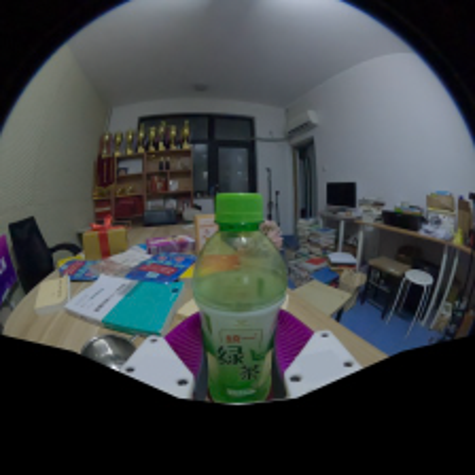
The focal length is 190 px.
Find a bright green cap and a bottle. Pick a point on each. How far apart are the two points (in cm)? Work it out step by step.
Bright green cap: at (232, 208), depth ≈ 9.7 cm
Bottle: at (240, 278), depth ≈ 9.0 cm
Offset in the image plane ≈ 3.6 cm
Depth offset = 9.7 - 9.0 = 0.7 cm
Total distance = √(offset in the image plane² + depth offset²) = √(3.6² + 0.7²) = 3.7 cm
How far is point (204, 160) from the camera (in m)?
3.092
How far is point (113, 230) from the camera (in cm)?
61.3
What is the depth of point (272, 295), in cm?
9.3
